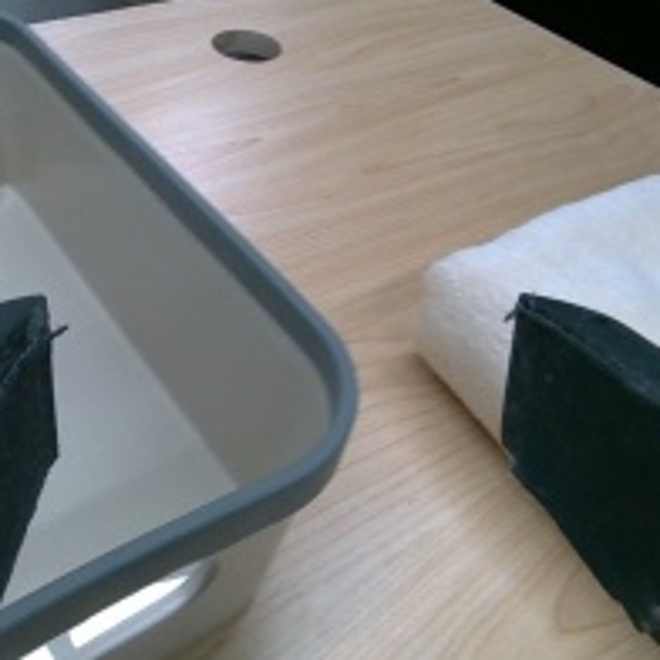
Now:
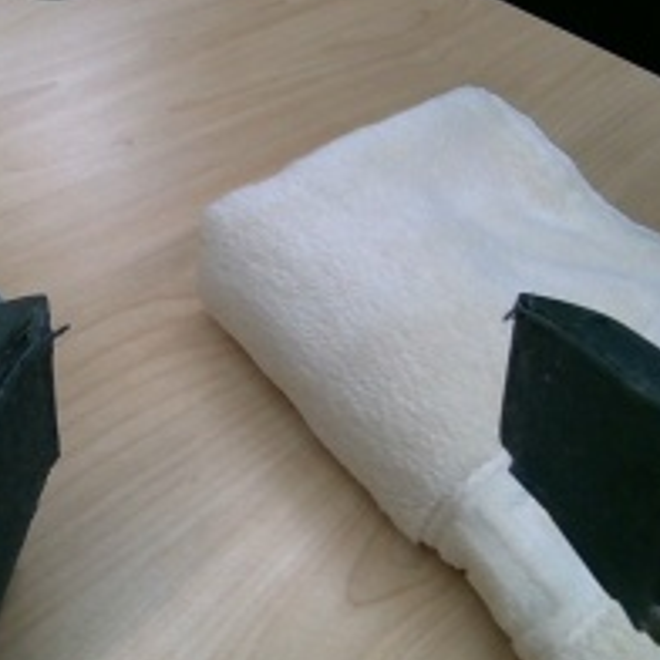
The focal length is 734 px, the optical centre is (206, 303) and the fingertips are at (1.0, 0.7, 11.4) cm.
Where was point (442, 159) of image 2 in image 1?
[643, 240]
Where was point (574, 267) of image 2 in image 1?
out of view
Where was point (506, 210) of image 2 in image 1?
out of view
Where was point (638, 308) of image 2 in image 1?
out of view
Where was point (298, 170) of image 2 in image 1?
[516, 237]
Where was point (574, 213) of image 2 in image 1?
out of view
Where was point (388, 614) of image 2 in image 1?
[596, 642]
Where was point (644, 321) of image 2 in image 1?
out of view
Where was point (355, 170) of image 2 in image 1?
[568, 242]
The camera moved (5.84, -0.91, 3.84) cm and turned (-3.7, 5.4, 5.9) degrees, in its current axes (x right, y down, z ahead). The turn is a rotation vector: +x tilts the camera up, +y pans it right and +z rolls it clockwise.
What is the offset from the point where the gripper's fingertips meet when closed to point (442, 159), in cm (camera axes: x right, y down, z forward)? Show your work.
Same point in image 1: (643, 240)
Lens distortion: small
Corrected for the turn = (643, 240) rotated by (3.7, -5.4, -5.9) degrees = (547, 157)
Disparity in x = 547 - 442 = 105 px
Pixels from centre = 547 - 206 = 341 px
Depth = (focal length · move right - pixels from centre · move ahead) / disparity = (734 · 5.84 - 341 · 3.84) / 105 = (4286.56 - 1309.44) / 105 = 2977.12 / 105 = 28.4 cm
Right of the camera = (x - centre x) · depth / focal length = (442 - 206) · 28.4 / 734 = 9.1 cm
Down from the camera = (y - centre y) · depth / focal length = (159 - 303) · 28.4 / 734 = -5.6 cm
Offset = (right, down, depth) - fingertips = (9.1, -5.6, 28.4) - (1.0, 0.7, 11.4) = (8.1, -6.3, 17.0) cm
Between the fingers? no
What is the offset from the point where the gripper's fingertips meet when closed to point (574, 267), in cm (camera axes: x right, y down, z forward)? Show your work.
Same point in image 1: out of view, so can't triangulate
Estimated depth ≈ 24.7 cm
Right of the camera = (x - centre x) · depth / focal length = (574 - 206) · 24.7 / 734 = 12.4 cm
Down from the camera = (y - centre y) · depth / focal length = (267 - 303) · 24.7 / 734 = -1.2 cm
Offset = (right, down, depth) - fingertips = (12.4, -1.2, 24.7) - (1.0, 0.7, 11.4) = (11.4, -1.9, 13.3) cm
Between the fingers? no
